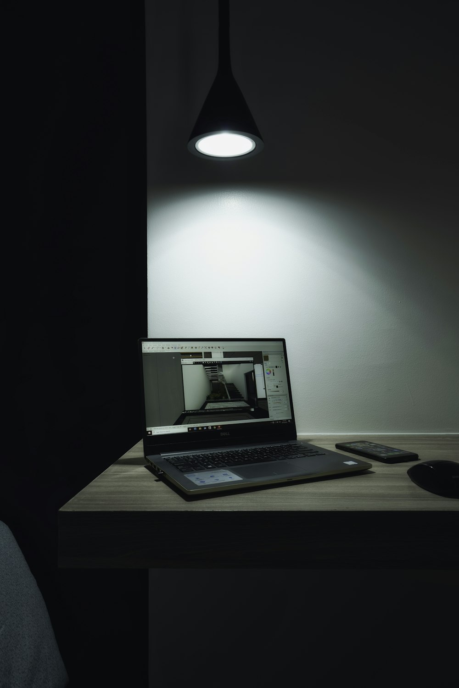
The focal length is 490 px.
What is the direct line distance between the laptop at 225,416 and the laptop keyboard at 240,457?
14.3 centimeters
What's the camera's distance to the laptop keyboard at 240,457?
87.9 centimeters
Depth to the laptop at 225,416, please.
100.8 centimeters
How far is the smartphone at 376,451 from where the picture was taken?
94.6 centimeters
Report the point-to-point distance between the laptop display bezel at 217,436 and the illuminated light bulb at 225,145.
64.0 centimeters
